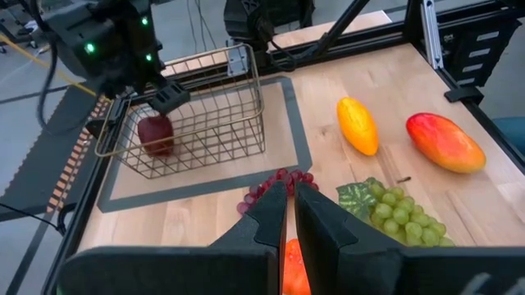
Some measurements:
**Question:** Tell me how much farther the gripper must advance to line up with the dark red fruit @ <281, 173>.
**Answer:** About 11.1 inches.

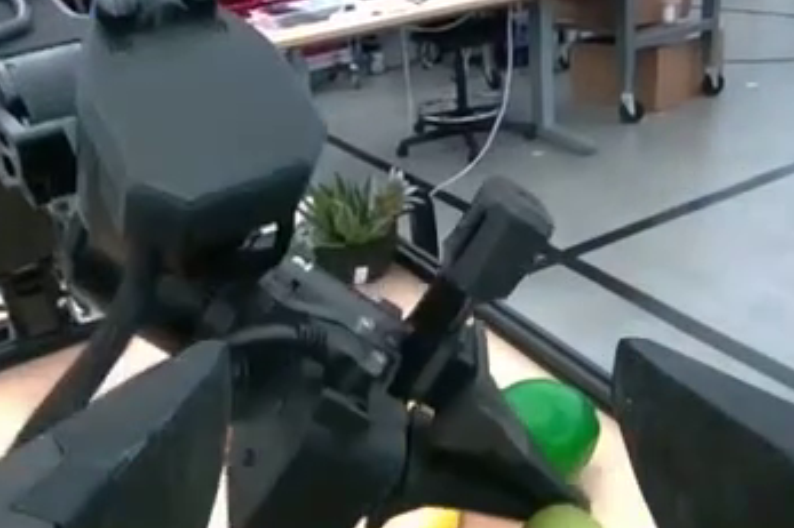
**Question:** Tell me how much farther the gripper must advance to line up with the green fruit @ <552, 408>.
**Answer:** About 11.9 inches.

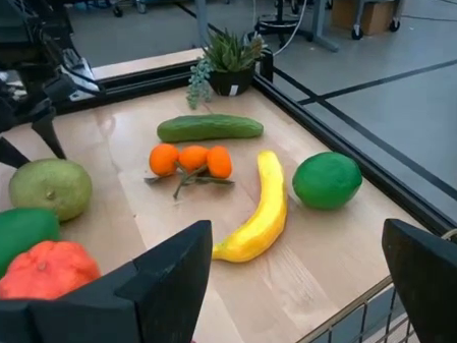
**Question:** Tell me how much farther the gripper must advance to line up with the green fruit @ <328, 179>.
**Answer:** About 10.1 inches.

